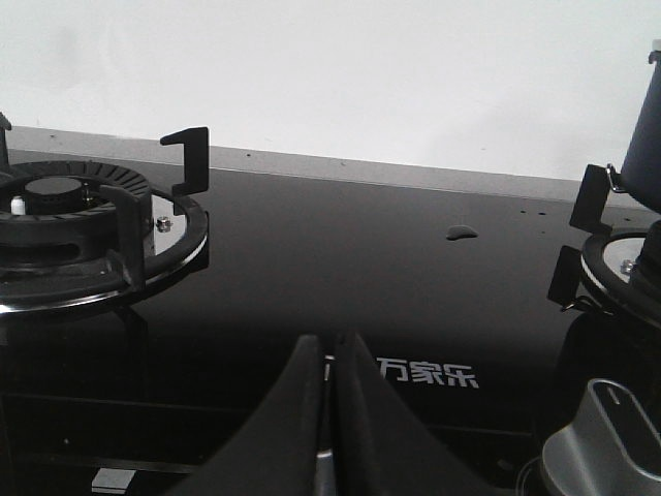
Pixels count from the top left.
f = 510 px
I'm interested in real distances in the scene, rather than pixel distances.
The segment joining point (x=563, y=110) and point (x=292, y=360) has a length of 52.9 cm.
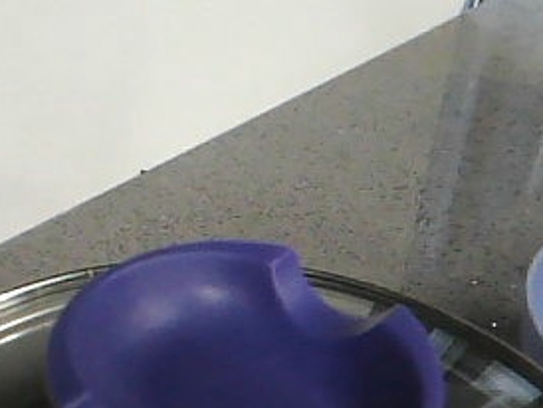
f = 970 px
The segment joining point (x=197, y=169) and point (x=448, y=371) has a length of 34.8 cm.
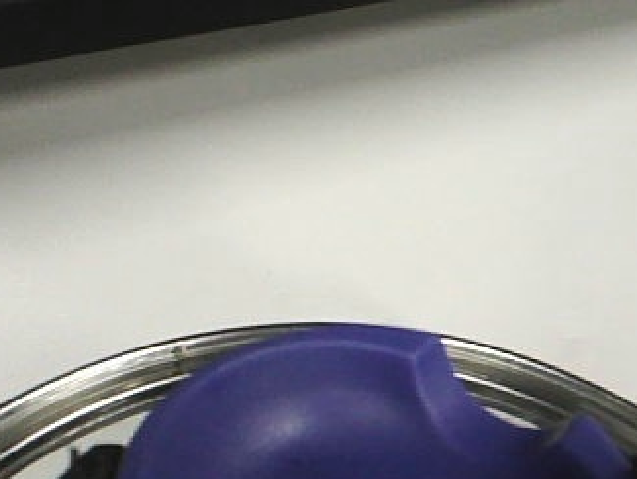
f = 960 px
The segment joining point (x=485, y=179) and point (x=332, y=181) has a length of 7.8 cm.
